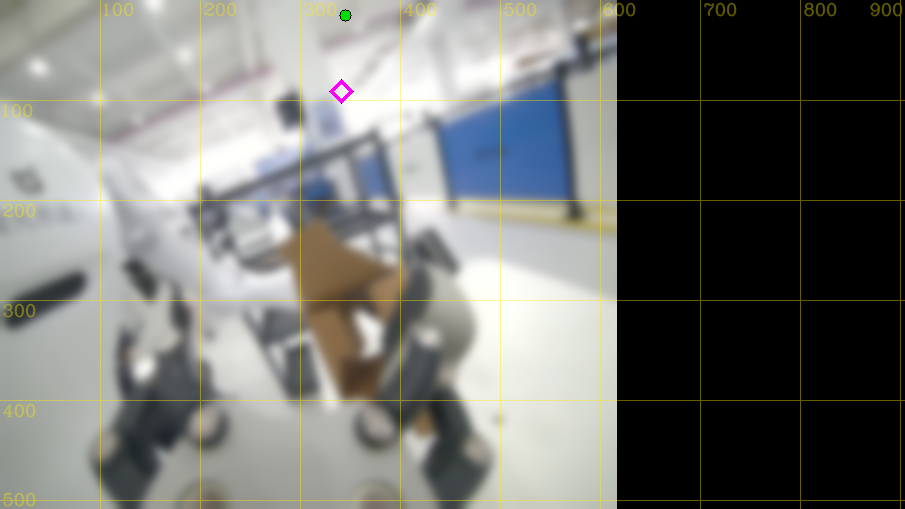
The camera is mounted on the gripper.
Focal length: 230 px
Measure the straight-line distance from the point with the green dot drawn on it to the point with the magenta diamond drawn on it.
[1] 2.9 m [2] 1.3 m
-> 2
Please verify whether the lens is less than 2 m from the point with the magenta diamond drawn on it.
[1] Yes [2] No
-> 2
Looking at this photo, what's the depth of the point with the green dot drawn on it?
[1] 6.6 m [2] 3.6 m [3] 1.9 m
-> 2
